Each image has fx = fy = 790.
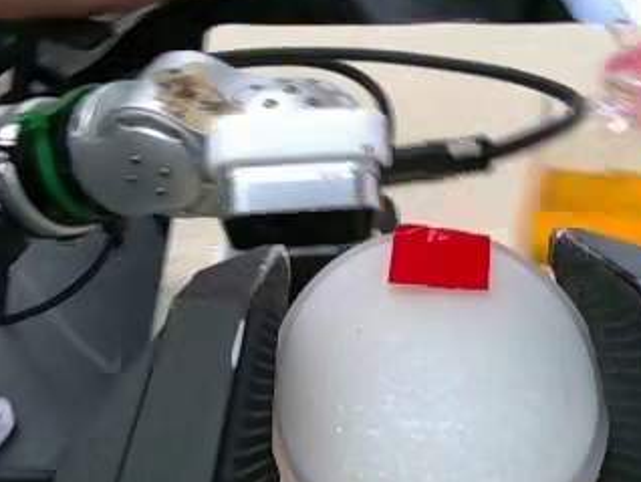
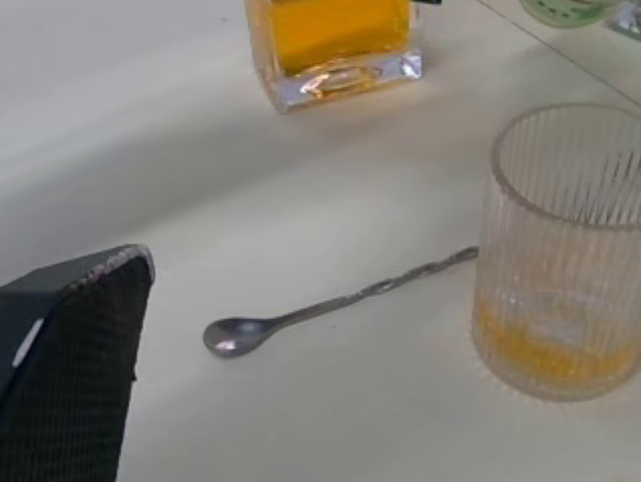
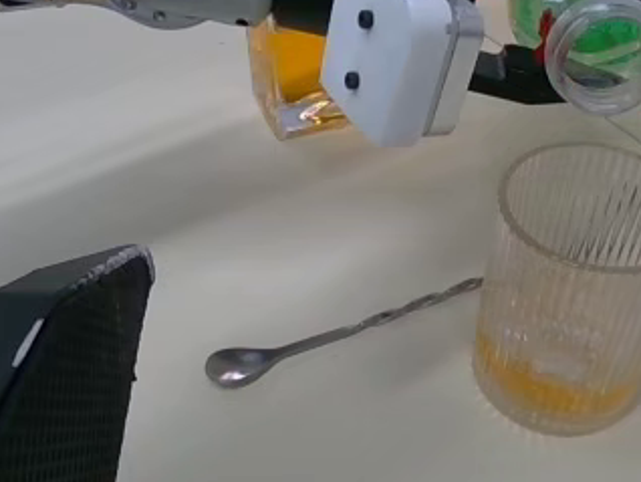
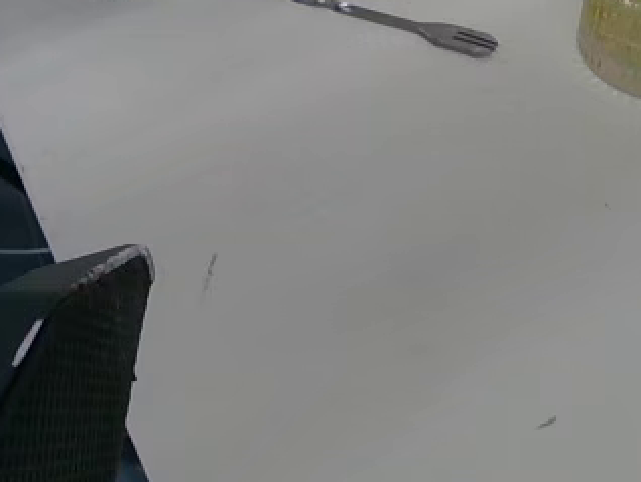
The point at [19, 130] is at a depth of 30.9 cm.
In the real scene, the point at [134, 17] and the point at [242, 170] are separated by 10.9 cm, point to point.
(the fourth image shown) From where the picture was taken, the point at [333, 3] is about 34.3 cm away.
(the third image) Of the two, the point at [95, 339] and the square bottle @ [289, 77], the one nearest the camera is the point at [95, 339].
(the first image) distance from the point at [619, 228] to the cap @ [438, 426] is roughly 39.7 cm
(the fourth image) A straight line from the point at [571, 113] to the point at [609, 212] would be 4.9 cm long.
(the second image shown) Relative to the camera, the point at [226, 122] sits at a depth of 43.7 cm.
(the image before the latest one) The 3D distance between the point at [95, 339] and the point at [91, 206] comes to 33.4 cm.
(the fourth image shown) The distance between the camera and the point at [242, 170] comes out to 28.6 cm.
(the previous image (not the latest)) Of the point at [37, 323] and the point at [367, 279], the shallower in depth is the point at [37, 323].
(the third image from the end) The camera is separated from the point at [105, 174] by 40.8 cm.
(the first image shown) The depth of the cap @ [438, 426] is 8.3 cm.
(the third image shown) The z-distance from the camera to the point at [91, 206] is 40.3 cm.
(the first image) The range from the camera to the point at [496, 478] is 7.9 cm.
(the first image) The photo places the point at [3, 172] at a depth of 33.4 cm.
